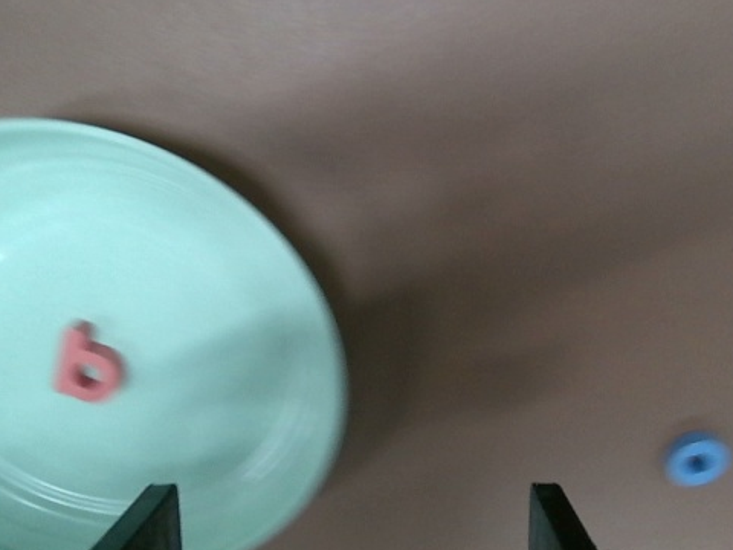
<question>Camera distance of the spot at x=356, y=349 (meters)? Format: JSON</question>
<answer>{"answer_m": 0.249}</answer>
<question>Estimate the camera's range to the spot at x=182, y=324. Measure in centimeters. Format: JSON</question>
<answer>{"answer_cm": 23.9}</answer>
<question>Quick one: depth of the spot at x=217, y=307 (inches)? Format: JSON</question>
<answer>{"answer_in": 9.3}</answer>
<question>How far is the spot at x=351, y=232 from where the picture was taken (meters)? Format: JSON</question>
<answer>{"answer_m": 0.231}</answer>
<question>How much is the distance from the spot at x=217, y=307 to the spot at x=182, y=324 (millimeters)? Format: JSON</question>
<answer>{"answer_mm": 17}</answer>
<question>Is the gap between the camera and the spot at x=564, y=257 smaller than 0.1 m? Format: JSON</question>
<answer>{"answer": false}</answer>
